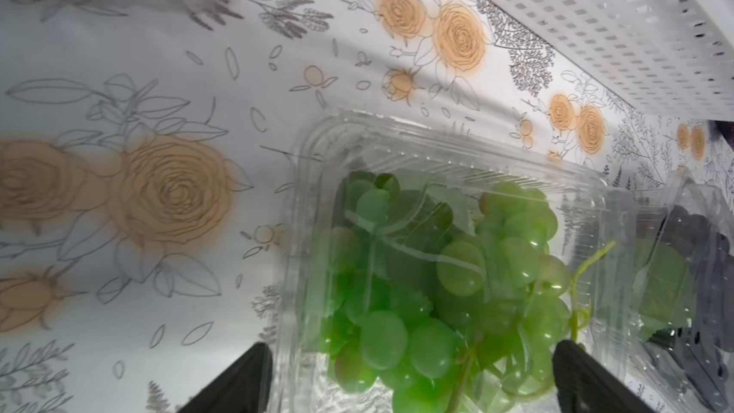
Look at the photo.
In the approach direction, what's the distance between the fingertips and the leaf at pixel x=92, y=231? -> That'd be 1.1 in.
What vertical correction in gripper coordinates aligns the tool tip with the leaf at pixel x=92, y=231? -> Shift 1.0 in up.
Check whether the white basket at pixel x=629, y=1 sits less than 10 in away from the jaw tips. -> yes
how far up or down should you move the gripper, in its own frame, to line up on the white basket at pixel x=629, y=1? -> Go 4.0 in up.
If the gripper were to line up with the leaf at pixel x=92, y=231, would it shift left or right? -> Confirmed: left.
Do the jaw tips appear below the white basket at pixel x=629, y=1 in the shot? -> Yes.
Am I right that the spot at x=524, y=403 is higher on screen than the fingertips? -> No.
